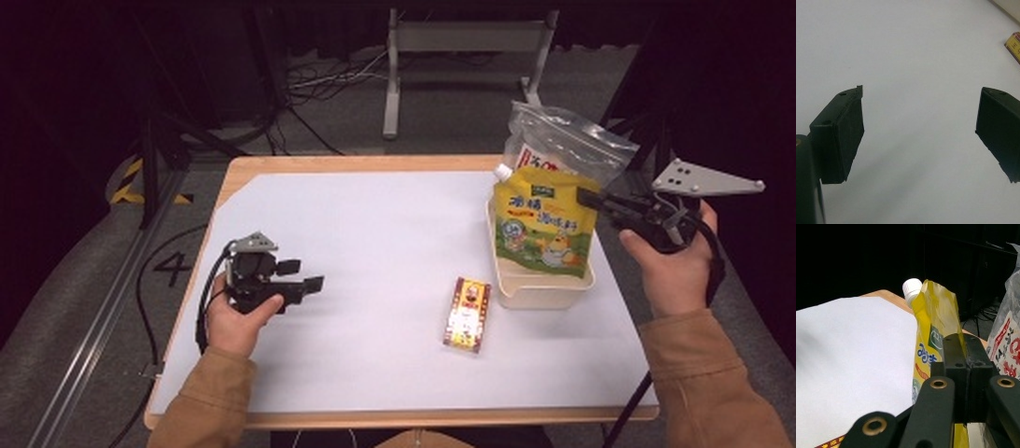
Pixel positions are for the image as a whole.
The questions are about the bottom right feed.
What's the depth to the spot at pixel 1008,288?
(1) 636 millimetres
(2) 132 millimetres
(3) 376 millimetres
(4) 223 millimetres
(4)
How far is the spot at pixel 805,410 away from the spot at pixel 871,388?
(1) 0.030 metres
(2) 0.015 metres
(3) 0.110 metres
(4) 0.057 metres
(3)
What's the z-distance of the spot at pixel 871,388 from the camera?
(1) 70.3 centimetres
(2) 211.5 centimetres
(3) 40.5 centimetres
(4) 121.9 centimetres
(3)
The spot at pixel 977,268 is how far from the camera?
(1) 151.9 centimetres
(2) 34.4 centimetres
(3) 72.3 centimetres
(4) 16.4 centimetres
(1)
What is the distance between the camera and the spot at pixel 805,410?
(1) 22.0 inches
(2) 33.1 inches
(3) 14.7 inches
(3)
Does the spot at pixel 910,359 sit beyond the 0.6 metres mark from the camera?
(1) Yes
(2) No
(2)
